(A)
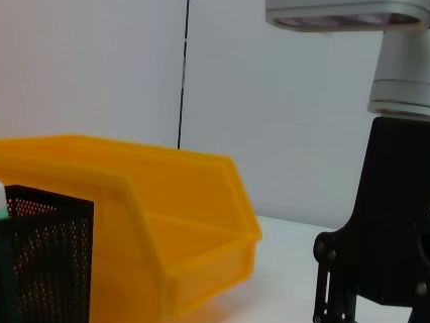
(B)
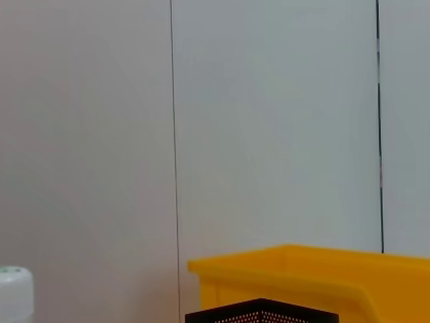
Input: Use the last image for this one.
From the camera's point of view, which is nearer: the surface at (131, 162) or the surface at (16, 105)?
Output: the surface at (16, 105)
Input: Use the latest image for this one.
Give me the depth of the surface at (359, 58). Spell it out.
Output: eighty-seven centimetres
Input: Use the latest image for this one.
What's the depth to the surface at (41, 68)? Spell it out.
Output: fifty-one centimetres
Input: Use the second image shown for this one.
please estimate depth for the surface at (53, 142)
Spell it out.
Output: fifty-one centimetres
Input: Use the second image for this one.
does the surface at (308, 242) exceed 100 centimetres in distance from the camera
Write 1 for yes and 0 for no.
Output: 0
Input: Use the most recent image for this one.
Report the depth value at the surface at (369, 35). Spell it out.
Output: eighty-nine centimetres
